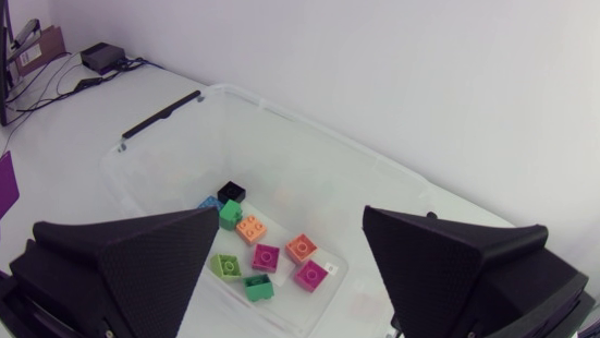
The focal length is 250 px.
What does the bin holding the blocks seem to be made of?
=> It seems to be made of clear or translucent plastic.
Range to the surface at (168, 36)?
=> 56.0 cm
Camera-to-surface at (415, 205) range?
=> 22.3 cm
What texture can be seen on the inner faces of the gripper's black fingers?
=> A fine, grid-like texture
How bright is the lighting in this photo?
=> Bright and fairly even
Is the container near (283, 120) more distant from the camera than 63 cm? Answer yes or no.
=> No
